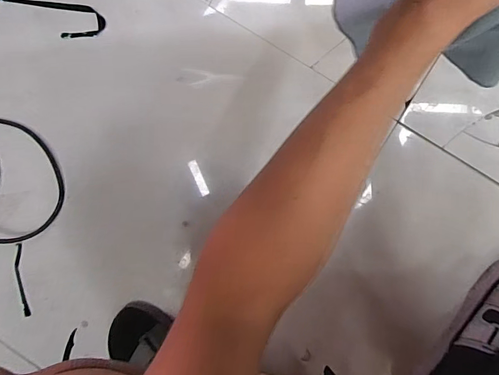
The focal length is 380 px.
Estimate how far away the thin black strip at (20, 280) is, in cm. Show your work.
Edges: (16, 245), (26, 317)
True span ≈ 11.1 cm
Apparent span = √((26 - 16)² + (317 - 245)²) = 73 px
Depth = focal length · true span / apparent span = 380 · 11.1 / 73 = 57.8 cm
